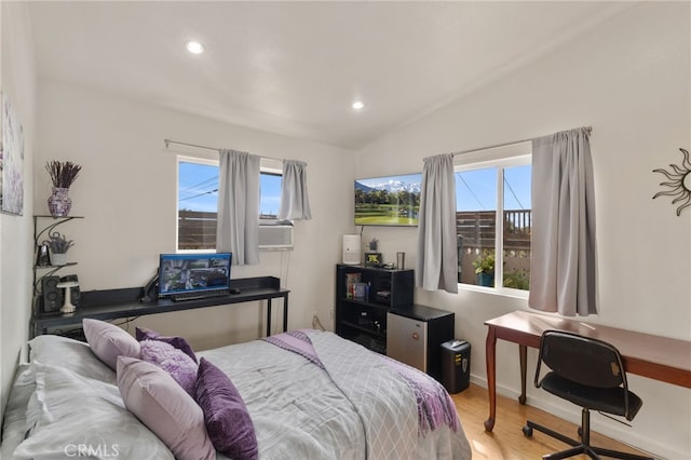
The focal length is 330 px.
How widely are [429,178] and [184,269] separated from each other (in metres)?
2.53

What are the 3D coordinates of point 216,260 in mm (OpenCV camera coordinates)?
(-1209, 288, 3086)

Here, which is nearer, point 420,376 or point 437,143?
point 420,376

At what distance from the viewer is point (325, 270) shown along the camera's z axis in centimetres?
414

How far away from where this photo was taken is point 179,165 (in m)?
3.18

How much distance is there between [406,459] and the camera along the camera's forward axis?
1.61m

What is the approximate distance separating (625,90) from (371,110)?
2.03 m

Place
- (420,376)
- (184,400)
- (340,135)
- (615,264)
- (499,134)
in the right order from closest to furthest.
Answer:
(184,400)
(420,376)
(615,264)
(499,134)
(340,135)

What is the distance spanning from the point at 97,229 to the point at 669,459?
439cm

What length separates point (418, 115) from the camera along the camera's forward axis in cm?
357

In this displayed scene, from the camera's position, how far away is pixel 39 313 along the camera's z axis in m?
2.30

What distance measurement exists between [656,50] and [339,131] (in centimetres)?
270

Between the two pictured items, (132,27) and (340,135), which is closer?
(132,27)

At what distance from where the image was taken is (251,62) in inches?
97.3

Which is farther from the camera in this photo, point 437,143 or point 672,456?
point 437,143

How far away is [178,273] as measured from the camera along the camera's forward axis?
2893 mm

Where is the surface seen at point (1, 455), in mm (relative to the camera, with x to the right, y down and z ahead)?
(-976, 639, 935)

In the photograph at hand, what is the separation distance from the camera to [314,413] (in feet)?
5.09

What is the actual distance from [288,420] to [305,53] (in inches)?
93.4

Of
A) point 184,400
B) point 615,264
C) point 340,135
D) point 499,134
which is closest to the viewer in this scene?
point 184,400

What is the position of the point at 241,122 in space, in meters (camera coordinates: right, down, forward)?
(-1.07, -1.11, 3.40)

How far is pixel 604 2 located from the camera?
7.38ft

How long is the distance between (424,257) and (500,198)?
36.6 inches
